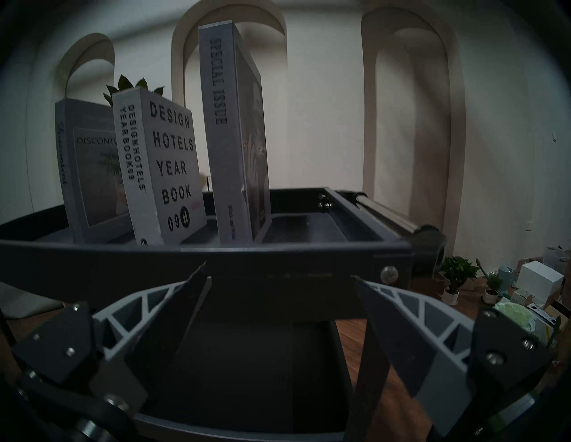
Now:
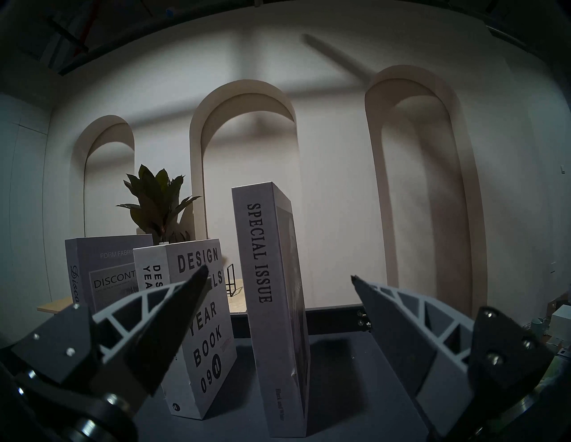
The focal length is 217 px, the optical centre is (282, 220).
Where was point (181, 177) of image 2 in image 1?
[161, 89]
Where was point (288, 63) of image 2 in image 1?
out of view
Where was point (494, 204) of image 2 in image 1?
[477, 148]
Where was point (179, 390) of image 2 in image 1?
[147, 224]
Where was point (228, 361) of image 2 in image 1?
[198, 222]
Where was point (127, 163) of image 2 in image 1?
[107, 79]
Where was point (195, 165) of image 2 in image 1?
[176, 77]
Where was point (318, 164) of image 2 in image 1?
[307, 82]
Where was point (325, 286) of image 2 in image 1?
hidden
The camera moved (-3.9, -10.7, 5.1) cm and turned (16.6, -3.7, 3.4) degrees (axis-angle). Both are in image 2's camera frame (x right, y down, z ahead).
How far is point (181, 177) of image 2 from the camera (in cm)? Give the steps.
In image 1: (161, 89)
Lens distortion: too large to triangulate
Depth ≈ 135.9 cm
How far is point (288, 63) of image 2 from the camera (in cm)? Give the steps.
In image 1: out of view, so can't triangulate
Depth ≈ 151.7 cm
